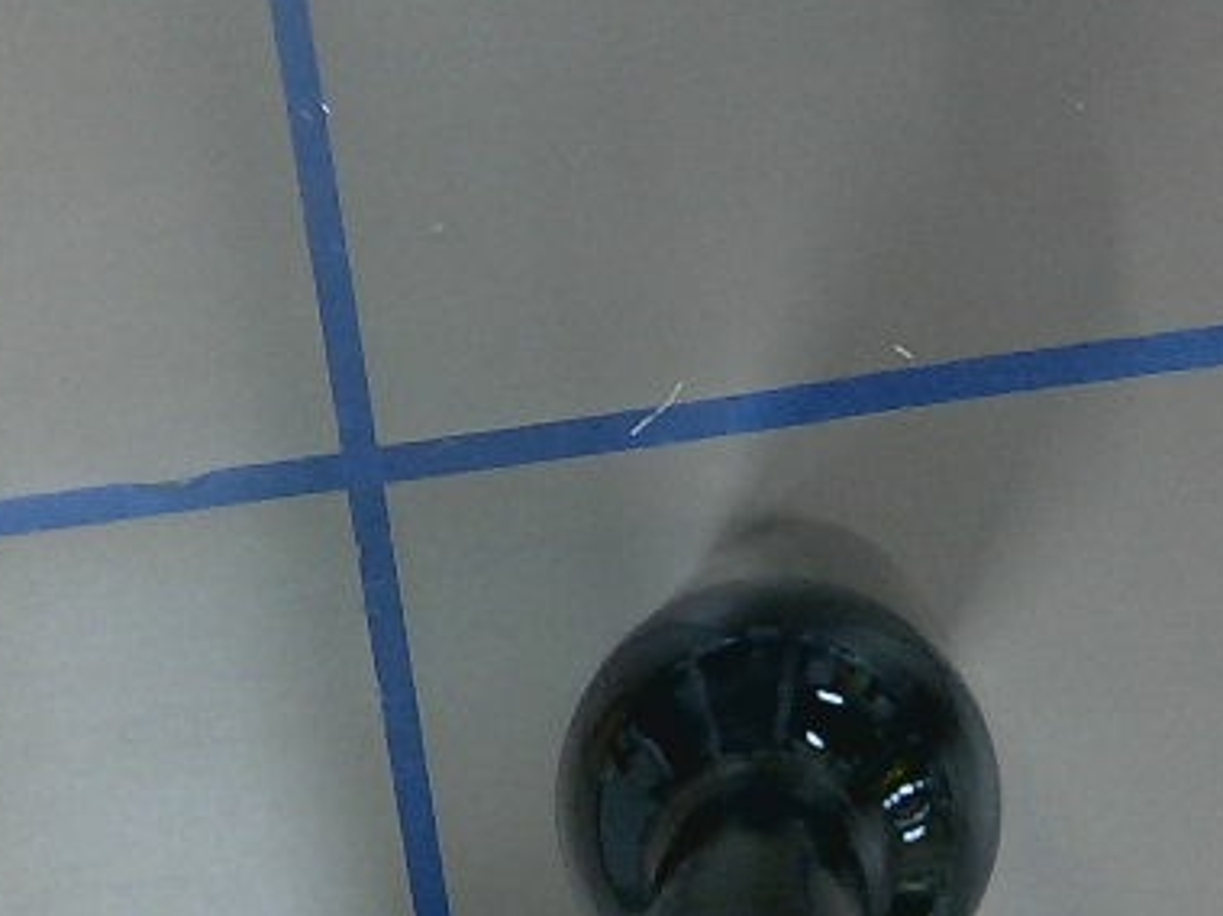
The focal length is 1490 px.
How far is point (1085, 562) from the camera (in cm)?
37.6
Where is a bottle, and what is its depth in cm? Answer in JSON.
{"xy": [779, 769], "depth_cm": 20.7}
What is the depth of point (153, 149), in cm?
38.9
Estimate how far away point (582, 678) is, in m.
0.394
